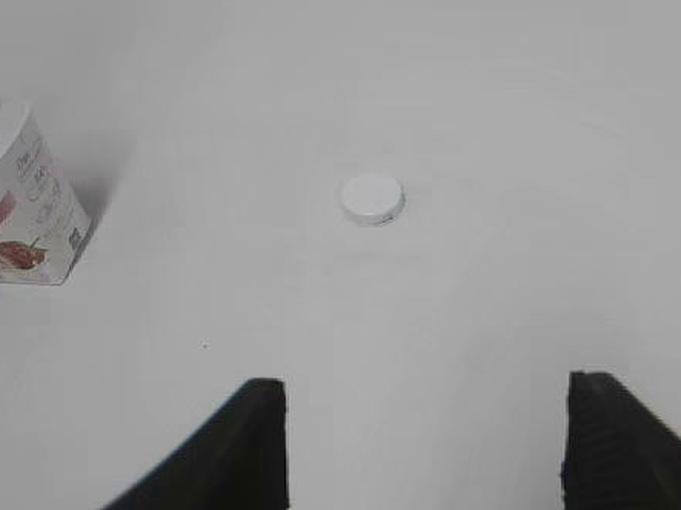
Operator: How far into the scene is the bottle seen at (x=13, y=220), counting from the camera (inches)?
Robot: 15.5
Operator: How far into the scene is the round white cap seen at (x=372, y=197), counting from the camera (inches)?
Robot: 19.0
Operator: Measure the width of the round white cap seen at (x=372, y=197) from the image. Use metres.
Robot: 0.040
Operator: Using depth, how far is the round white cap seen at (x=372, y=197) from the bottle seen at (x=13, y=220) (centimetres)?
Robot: 20.1
